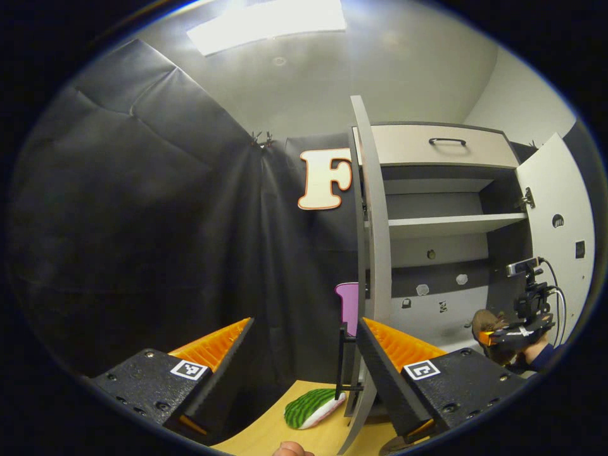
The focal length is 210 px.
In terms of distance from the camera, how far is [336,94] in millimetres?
1560

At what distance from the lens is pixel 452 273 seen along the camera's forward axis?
572 mm

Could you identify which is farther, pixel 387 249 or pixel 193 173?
pixel 193 173

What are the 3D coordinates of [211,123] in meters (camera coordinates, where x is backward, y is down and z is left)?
(-0.535, -0.391, 0.308)

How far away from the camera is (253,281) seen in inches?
28.26

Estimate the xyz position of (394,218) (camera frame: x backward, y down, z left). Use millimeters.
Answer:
(-693, -42, -335)

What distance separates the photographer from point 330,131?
0.889 metres

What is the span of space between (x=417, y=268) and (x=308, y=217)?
503 mm

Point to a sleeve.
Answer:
(539, 358)

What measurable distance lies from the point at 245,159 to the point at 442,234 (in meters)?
0.823

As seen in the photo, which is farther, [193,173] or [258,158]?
[258,158]

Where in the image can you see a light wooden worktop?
(276, 430)

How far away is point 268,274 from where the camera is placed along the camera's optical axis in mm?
816

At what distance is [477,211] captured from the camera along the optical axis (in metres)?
0.579

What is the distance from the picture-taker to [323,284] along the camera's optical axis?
810 mm

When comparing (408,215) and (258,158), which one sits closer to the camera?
(408,215)

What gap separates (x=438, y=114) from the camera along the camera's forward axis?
1542 millimetres

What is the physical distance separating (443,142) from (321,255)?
656 millimetres

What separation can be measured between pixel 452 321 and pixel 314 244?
2.213ft
